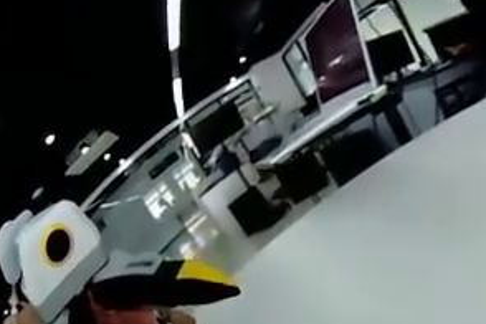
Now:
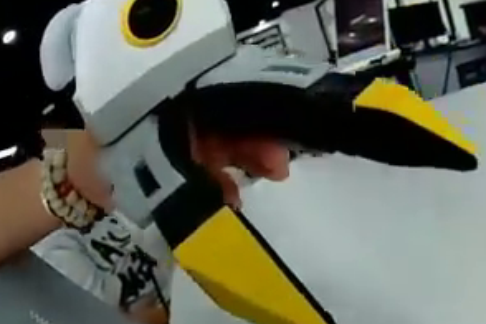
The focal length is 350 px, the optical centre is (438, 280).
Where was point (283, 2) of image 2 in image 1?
[250, 56]
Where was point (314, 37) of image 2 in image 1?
[287, 87]
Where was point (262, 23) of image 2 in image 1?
[233, 81]
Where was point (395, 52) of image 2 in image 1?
[382, 87]
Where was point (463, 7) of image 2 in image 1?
[427, 31]
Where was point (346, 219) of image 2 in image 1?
[373, 272]
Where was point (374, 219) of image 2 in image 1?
[404, 268]
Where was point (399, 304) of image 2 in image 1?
out of view
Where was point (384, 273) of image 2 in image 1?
out of view
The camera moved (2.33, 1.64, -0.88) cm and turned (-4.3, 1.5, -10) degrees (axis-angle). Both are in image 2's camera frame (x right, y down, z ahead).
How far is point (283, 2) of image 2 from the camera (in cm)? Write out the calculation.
In image 1: (250, 56)
Lens distortion: too large to triangulate
Depth ~ 346.7 cm
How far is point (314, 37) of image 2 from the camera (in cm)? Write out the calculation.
In image 1: (287, 87)
Lens distortion: too large to triangulate
Depth ~ 410.4 cm
